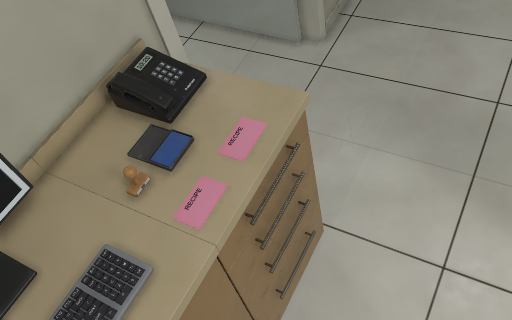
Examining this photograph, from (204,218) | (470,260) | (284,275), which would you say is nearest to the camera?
(204,218)

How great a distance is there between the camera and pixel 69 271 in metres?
1.03

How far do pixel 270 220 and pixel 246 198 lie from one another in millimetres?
241

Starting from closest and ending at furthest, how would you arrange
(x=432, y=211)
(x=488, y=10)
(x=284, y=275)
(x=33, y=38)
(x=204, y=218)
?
(x=204, y=218) < (x=33, y=38) < (x=284, y=275) < (x=432, y=211) < (x=488, y=10)

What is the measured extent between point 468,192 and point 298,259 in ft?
2.69

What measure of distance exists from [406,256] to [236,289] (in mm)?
875

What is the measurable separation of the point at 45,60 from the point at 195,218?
0.55 m

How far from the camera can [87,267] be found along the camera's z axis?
3.291 feet

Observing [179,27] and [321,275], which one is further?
[179,27]

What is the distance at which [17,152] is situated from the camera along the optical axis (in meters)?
1.16

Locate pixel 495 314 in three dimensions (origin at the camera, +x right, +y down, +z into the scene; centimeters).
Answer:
(83.7, 54.0, 163.2)

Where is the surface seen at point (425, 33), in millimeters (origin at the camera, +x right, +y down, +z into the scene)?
(929, -694, 2559)

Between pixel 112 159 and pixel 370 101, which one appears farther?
pixel 370 101

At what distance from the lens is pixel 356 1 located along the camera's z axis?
2845 mm

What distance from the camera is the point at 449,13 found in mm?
2620

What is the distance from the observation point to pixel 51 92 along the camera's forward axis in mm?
1196

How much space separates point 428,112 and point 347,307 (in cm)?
103.3

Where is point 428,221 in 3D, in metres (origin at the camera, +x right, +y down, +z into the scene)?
(0.698, 0.249, 1.889)

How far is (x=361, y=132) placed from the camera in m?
2.23

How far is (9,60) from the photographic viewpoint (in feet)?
3.52

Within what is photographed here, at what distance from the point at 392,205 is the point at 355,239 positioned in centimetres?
22.3

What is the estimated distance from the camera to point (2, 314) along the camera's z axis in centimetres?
98.4

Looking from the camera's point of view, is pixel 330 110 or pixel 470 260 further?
pixel 330 110
